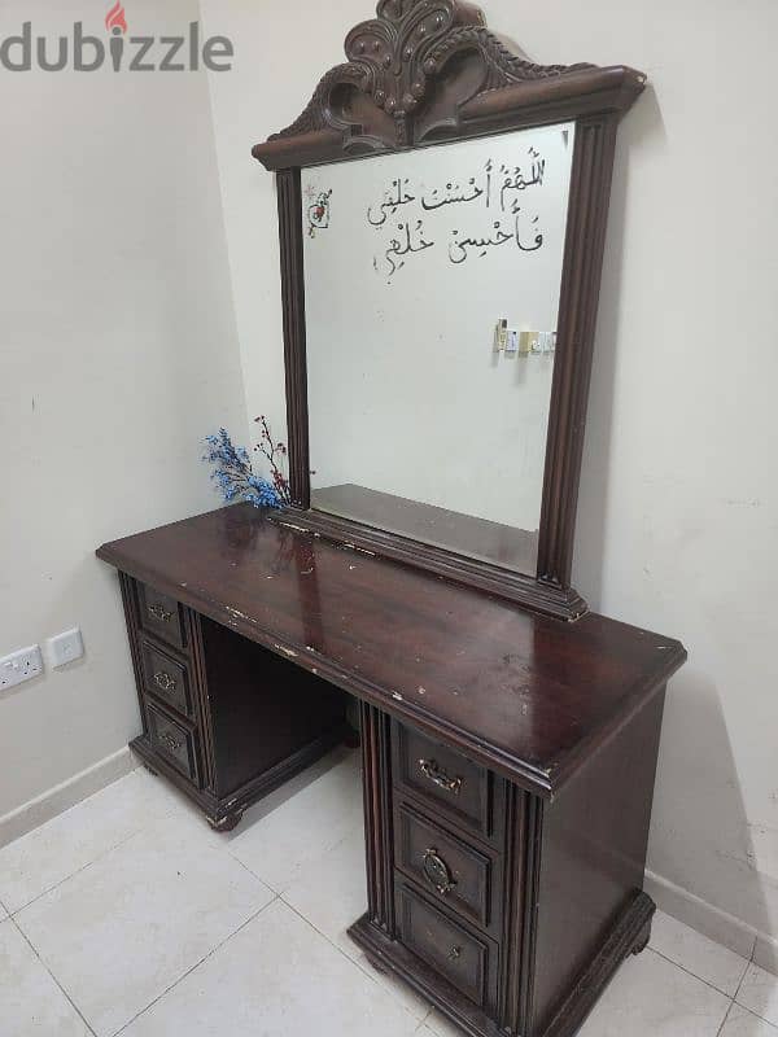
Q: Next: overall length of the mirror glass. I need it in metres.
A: 0.79
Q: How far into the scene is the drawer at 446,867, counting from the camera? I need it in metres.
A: 1.43
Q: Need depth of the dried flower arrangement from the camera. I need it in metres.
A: 2.16
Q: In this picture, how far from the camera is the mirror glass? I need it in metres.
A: 1.66
